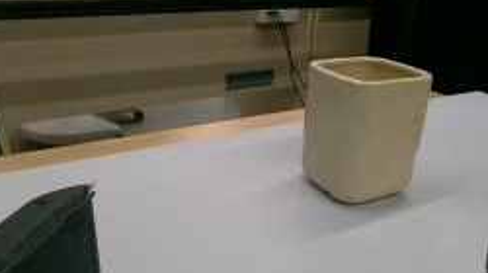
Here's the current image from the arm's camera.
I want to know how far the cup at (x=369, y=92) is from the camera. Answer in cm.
31.1 cm
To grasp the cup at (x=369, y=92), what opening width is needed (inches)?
3.7 in
